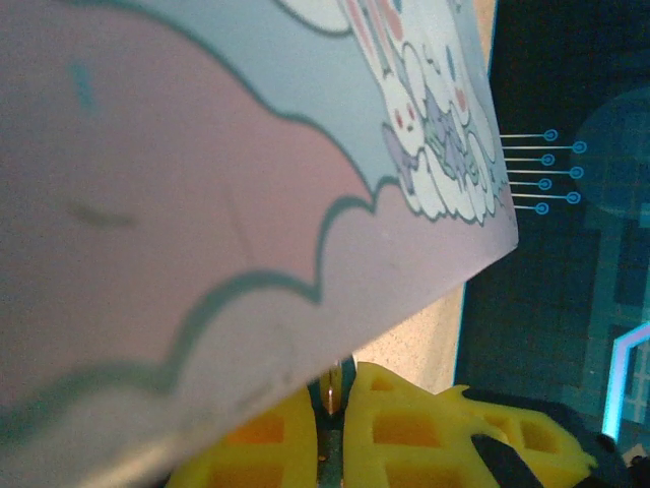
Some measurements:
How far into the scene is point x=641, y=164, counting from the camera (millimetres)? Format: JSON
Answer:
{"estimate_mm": 536}
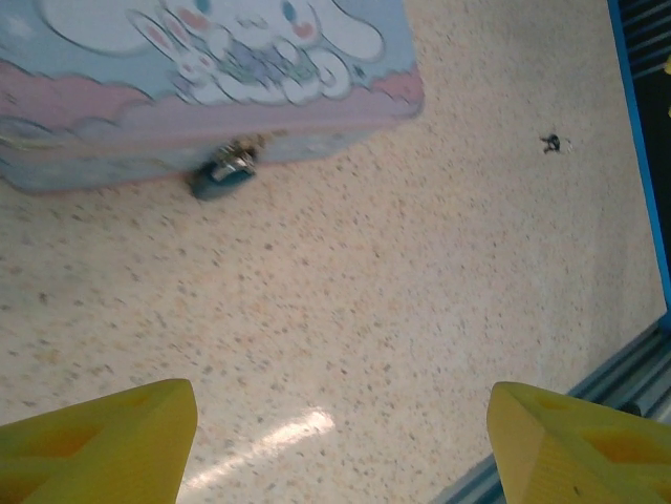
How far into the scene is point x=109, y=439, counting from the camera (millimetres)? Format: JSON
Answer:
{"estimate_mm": 65}
